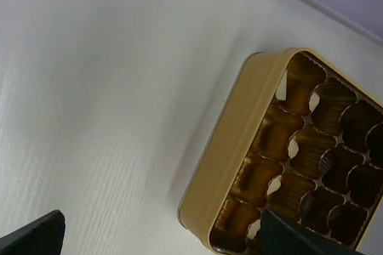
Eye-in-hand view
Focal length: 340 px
The gap from the gripper tips to the tin at pixel 227,179 is around 13.3 centimeters.
